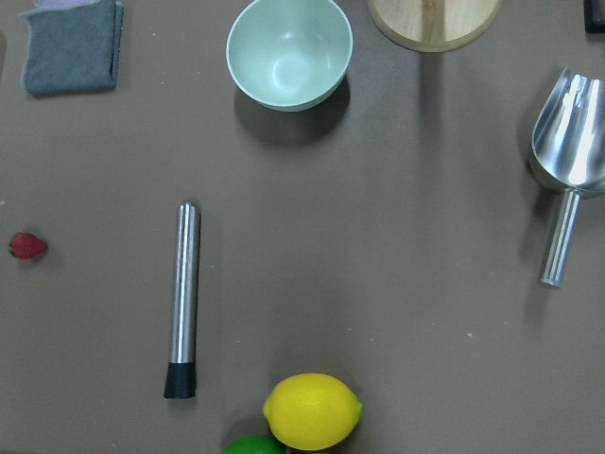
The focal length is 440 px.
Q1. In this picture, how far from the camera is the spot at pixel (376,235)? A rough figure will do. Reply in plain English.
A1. I'd say 18 inches.

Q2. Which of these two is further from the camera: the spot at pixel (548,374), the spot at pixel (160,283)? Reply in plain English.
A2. The spot at pixel (160,283).

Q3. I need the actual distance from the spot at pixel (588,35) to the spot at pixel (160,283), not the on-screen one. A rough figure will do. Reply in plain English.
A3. Estimated: 21 inches.

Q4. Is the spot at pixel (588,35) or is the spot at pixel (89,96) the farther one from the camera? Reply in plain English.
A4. I think the spot at pixel (89,96).

